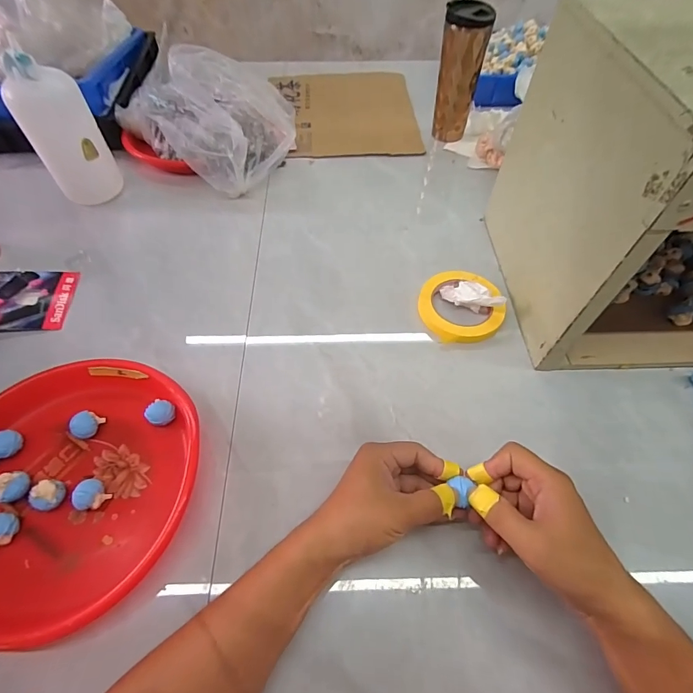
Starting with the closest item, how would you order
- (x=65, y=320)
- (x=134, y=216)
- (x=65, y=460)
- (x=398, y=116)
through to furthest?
1. (x=65, y=460)
2. (x=65, y=320)
3. (x=134, y=216)
4. (x=398, y=116)

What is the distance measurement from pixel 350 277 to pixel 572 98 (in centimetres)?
31.1

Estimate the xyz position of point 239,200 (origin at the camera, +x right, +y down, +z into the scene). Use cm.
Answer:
(-17.8, -24.4, 65.6)

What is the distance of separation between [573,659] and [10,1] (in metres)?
1.095

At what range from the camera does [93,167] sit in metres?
0.605

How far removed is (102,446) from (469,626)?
39.6 cm

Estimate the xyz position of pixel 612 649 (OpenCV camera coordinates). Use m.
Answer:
(0.193, 0.220, 0.285)

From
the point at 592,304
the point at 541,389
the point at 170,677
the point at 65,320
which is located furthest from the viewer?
the point at 65,320

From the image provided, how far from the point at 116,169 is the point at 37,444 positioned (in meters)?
0.461

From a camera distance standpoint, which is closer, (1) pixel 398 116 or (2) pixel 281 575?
(2) pixel 281 575

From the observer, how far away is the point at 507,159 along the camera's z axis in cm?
54.0

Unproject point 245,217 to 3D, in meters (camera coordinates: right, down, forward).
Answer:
(-0.164, -0.208, 0.635)

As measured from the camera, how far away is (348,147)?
743 millimetres

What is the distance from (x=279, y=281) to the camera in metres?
0.555

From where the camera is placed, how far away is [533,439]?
427mm

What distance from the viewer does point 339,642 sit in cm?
33.1

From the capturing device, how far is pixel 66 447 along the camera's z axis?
1.359 feet

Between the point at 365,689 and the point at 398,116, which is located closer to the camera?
the point at 365,689

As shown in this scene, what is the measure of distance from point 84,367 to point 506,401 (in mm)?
474

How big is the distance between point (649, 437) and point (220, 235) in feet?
2.046

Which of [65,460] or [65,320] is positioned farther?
[65,320]

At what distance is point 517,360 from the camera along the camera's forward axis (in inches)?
19.10

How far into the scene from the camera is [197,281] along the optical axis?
0.556 metres
